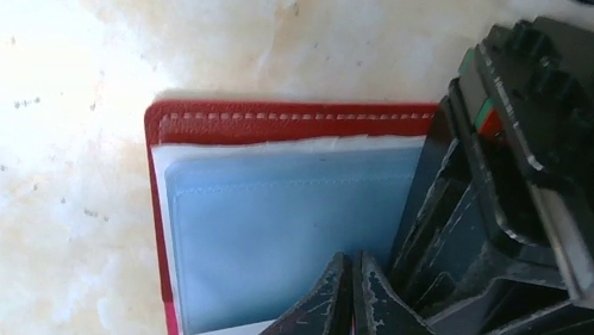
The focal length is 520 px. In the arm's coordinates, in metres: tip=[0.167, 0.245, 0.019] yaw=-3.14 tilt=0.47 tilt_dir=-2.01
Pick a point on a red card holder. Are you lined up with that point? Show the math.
Red card holder: pixel (213, 123)
Where the gripper would land: (347, 243)
Error right in the picture ≈ -0.035 m
Error up in the picture ≈ 0.041 m
Picture right, in the arm's axes = (cos(yaw), sin(yaw)) = (cos(-3.14), sin(-3.14)) = (-1.000, -0.002)
Picture up, in the arm's axes = (-sin(yaw), cos(yaw)) = (0.002, -1.000)
Move = error right · picture right + error up · picture up = -0.035 · (-1.000, -0.002) + 0.041 · (0.002, -1.000) = (0.035, -0.041) m
Goal = tip + move = (0.167, 0.245) + (0.035, -0.041) = (0.202, 0.204) m
Length of the move = √(0.035² + (-0.041)²) = 0.054 m
Lined up (within 0.02 m)? 0.054 ≥ 0.02, so no
